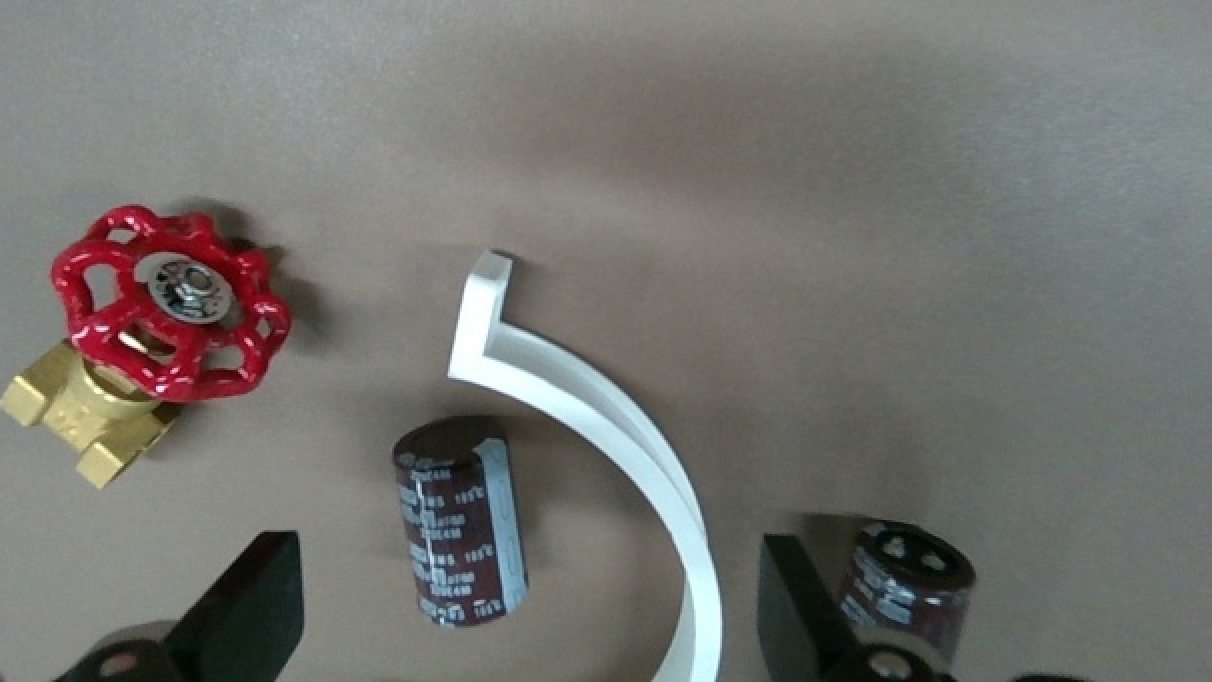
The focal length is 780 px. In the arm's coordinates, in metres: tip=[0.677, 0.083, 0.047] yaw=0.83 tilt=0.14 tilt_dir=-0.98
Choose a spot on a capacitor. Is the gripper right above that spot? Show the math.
Capacitor: at (455, 463)
Where the gripper would land: (547, 464)
Gap right in the picture ≈ -0.021 m
Gap up in the picture ≈ 0.014 m
Picture right, in the arm's axes = (cos(yaw), sin(yaw)) = (cos(0.83), sin(0.83)) = (0.675, 0.738)
Picture up, in the arm's axes = (-sin(yaw), cos(yaw)) = (-0.738, 0.675)
Move = gap right × picture right + gap up × picture up = -0.021 × (0.675, 0.738) + 0.014 × (-0.738, 0.675) = (-0.025, -0.006) m
New position = tip + move = (0.677, 0.083) + (-0.025, -0.006) = (0.652, 0.077) m
Distance to move = √((-0.025)² + (-0.006)²) = 0.026 m
Lined up (within 0.02 m)? 0.026 ≥ 0.02, so no
